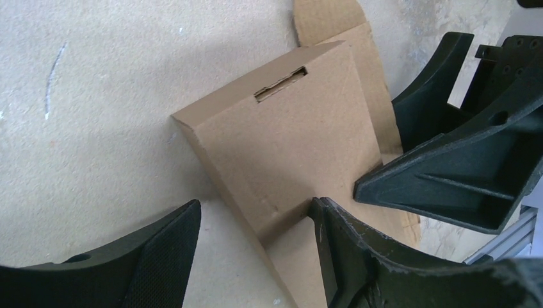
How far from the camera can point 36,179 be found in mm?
127

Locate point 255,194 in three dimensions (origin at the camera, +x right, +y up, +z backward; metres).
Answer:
(-0.010, -0.019, -0.133)

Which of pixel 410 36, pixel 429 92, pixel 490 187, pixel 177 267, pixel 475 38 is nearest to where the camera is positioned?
pixel 177 267

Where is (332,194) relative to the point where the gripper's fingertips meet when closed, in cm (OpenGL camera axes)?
(4.0, 0.3, -0.9)

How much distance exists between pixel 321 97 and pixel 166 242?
9.6 centimetres

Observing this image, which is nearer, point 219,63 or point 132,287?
point 132,287

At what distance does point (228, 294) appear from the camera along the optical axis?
0.636 ft

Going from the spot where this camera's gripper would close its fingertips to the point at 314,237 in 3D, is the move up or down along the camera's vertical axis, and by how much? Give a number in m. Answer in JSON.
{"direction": "down", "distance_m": 0.023}

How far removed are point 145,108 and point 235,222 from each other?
0.301 feet

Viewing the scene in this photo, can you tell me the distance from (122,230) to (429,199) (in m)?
0.177

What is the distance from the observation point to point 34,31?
118mm

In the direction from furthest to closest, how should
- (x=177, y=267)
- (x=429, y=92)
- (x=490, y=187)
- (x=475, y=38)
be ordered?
1. (x=475, y=38)
2. (x=429, y=92)
3. (x=490, y=187)
4. (x=177, y=267)

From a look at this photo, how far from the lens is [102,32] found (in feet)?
0.429

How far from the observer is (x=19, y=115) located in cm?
12.0

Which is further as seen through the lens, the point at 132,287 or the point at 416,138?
the point at 416,138

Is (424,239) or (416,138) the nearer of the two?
(416,138)

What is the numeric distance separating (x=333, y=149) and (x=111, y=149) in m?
0.117

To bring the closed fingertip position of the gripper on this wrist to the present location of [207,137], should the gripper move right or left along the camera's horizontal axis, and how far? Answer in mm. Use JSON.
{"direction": "left", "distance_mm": 21}

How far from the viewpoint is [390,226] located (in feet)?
0.620

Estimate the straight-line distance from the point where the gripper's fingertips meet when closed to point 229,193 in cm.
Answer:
2.4

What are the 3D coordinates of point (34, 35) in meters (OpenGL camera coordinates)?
(-0.105, 0.052, -0.118)

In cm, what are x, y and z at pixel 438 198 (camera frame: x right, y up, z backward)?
(9.7, -2.5, -16.3)

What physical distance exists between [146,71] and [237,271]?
0.142m

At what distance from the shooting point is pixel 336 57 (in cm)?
13.9

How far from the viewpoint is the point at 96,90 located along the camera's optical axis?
0.133m

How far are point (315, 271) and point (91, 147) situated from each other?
0.464 ft

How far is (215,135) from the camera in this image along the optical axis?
118 millimetres
